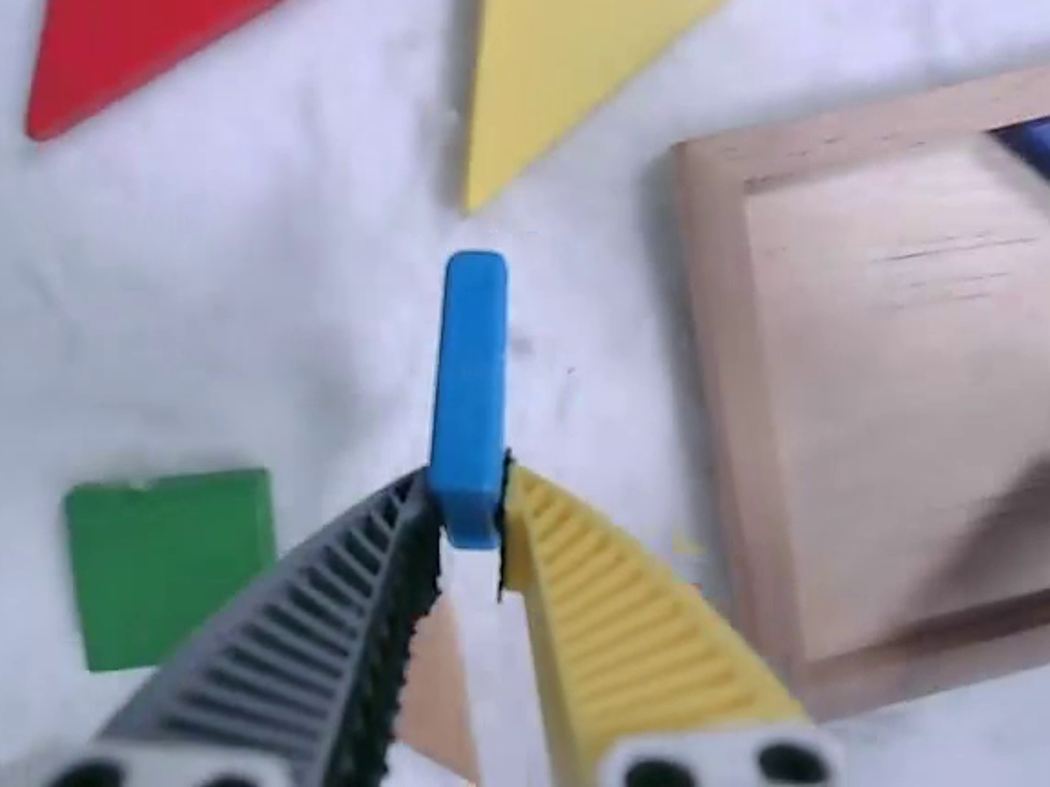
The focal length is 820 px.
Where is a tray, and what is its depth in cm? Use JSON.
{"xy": [713, 368], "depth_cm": 15.7}
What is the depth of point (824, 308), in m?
0.159
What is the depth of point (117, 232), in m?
0.147
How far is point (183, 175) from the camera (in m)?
0.146
